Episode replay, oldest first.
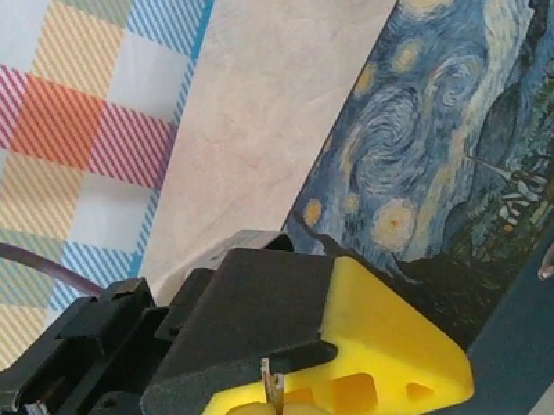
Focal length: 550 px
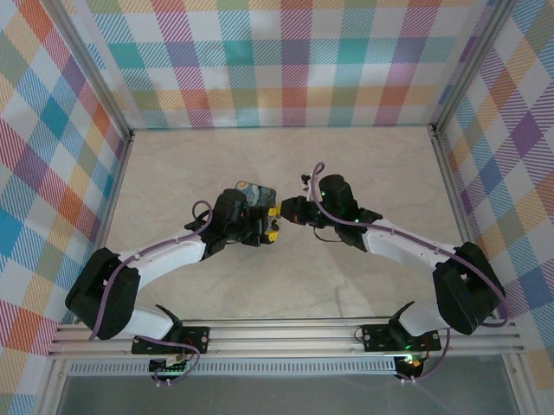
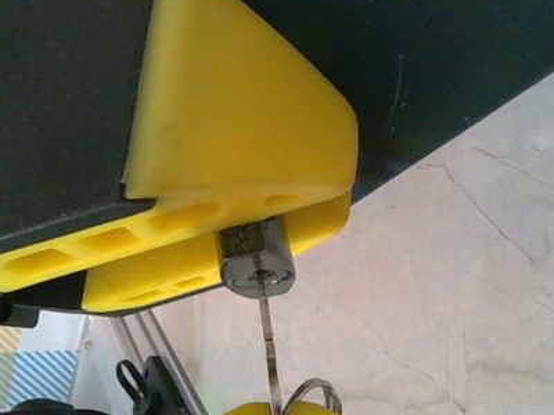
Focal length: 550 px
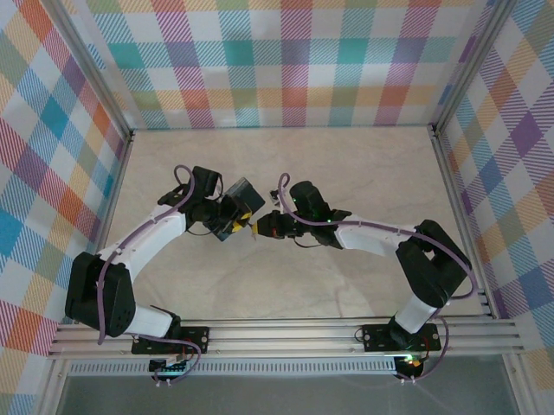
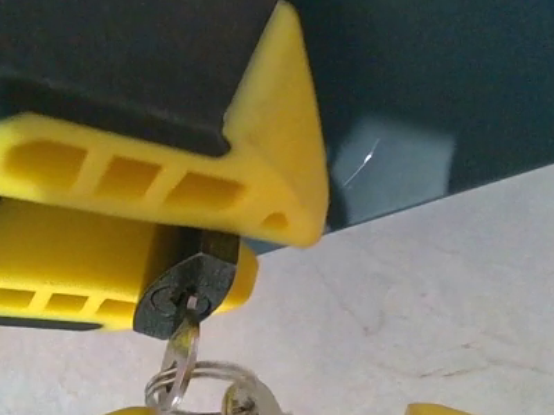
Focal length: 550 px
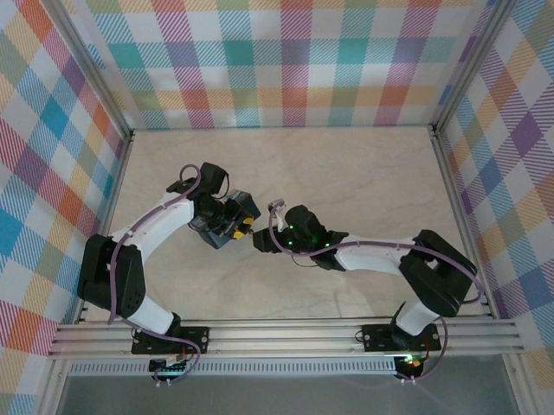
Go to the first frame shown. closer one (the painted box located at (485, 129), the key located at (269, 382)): the key
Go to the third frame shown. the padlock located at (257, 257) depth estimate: 93 mm
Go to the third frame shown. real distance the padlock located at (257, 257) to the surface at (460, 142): 169 mm
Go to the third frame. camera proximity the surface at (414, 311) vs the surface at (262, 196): the surface at (262, 196)
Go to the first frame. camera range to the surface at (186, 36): 692 mm
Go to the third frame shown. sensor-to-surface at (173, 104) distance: 69 mm
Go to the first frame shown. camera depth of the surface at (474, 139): 204 mm
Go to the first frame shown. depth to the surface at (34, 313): 642 mm
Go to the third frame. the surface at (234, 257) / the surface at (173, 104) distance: 33 mm
